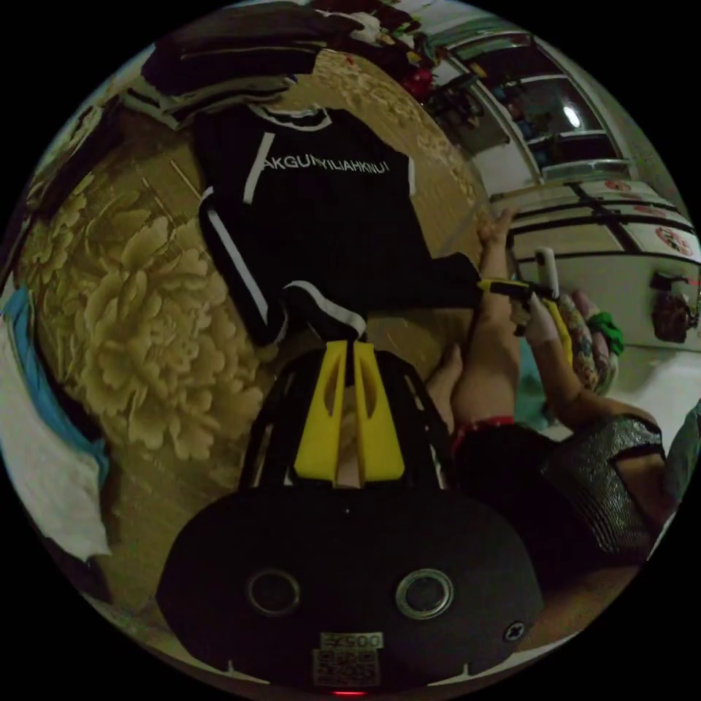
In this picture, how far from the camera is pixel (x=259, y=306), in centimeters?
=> 26.9
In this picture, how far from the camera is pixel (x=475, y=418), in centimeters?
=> 48.5
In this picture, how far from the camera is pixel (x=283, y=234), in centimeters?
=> 27.8
